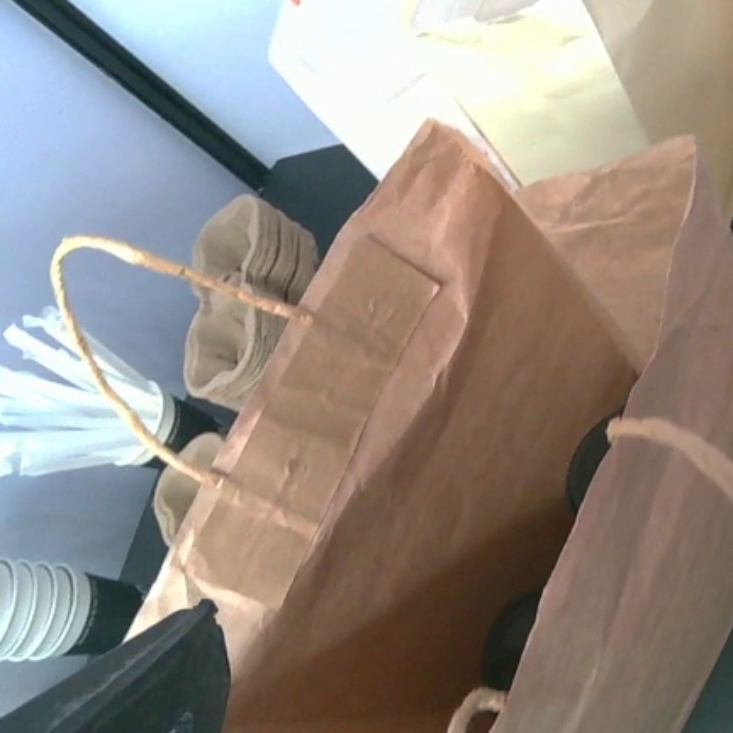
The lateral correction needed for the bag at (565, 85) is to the right.
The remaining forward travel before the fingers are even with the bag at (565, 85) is 32.9 centimetres.
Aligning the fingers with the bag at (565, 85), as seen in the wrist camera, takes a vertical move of 7.3 centimetres up.
